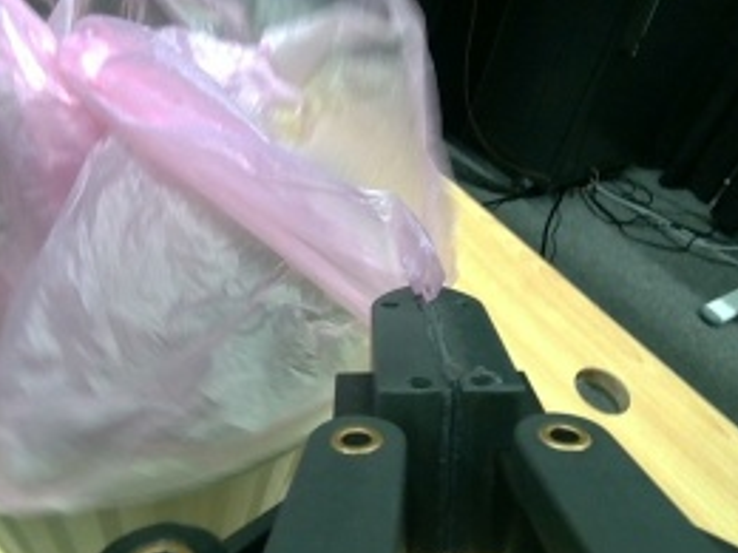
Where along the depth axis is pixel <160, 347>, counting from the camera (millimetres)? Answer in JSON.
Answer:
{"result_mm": 148}
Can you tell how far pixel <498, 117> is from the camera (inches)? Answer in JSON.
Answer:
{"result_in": 72.4}
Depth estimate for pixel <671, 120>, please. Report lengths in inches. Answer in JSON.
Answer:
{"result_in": 84.3}
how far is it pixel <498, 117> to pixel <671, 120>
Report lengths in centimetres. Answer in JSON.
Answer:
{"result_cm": 73.4}
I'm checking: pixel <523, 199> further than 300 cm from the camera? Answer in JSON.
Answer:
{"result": false}
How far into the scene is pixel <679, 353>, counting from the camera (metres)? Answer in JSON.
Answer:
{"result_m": 1.597}
